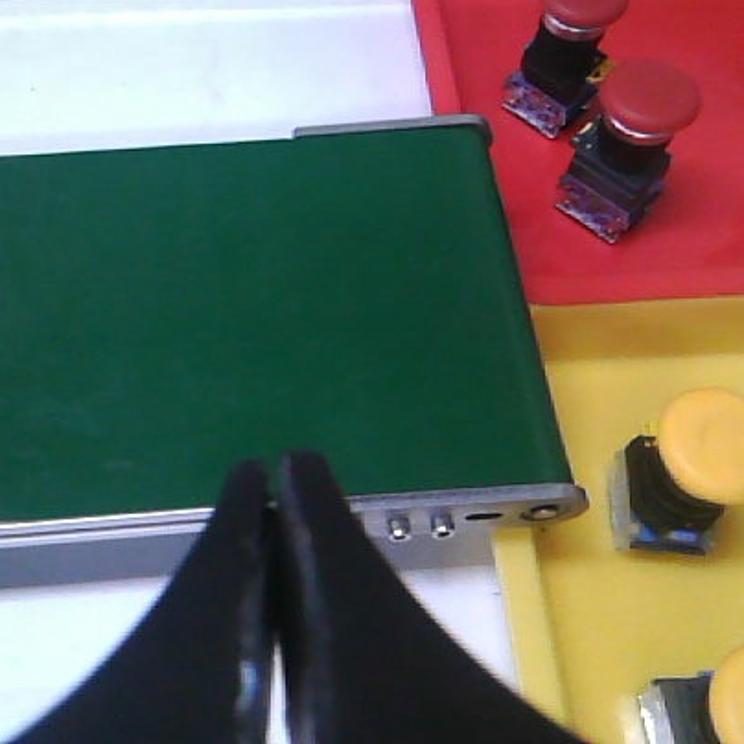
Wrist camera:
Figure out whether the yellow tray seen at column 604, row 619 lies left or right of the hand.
right
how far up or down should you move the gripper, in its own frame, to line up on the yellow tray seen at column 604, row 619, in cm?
15.6 down
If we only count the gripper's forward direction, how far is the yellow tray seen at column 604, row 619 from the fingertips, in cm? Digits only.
16.5
